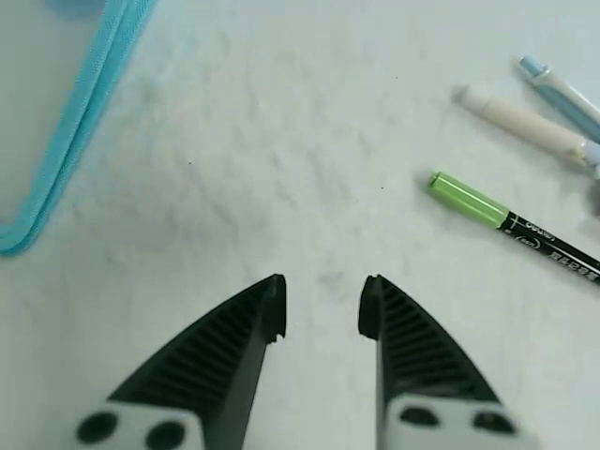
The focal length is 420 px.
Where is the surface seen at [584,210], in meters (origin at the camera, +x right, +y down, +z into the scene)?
(0.143, -0.008, 0.220)

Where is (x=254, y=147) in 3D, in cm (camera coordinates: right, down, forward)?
(-3.0, -4.3, 23.2)

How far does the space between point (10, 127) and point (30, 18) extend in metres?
0.07

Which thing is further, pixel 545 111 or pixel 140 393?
pixel 545 111

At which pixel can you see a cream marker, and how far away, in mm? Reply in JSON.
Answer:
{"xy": [520, 123], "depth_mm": 225}

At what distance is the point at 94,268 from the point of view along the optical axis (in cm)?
22.9

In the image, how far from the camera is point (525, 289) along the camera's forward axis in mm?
218

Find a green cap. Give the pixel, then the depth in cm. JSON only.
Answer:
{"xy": [471, 201], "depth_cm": 21.1}

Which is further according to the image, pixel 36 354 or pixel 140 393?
pixel 36 354

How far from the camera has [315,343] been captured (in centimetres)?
21.9

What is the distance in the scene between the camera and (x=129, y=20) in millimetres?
240

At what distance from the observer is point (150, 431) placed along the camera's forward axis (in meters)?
0.07

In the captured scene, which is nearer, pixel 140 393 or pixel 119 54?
pixel 140 393

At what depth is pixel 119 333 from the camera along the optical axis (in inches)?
8.83

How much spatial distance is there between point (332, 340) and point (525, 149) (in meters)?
0.14

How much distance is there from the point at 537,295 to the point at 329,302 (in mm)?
106

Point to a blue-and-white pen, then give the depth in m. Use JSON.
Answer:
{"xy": [562, 89], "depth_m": 0.227}

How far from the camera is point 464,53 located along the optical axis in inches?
9.16

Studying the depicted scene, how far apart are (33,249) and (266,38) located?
6.84 inches

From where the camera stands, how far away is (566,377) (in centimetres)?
21.2
